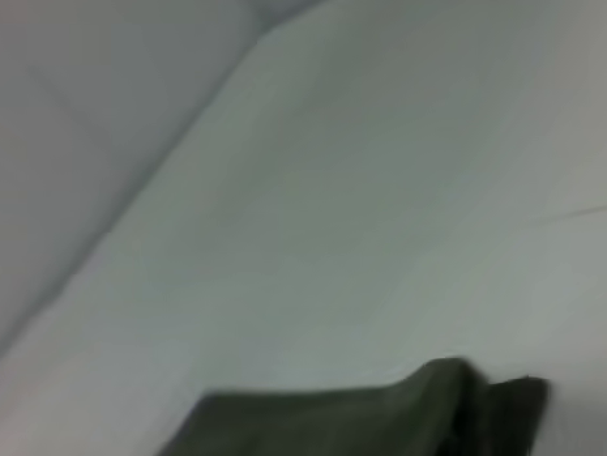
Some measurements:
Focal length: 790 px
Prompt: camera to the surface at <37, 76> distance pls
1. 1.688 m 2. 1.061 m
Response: 2.

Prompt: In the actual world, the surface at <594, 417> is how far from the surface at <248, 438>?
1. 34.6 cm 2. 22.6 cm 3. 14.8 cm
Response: 2.

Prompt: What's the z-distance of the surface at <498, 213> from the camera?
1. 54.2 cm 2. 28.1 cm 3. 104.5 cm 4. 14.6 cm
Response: 1.

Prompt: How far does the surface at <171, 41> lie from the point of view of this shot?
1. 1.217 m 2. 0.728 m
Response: 1.

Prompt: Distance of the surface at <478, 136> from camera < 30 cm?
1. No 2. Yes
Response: 1.

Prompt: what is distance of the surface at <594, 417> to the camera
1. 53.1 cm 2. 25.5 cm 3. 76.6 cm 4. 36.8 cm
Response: 4.

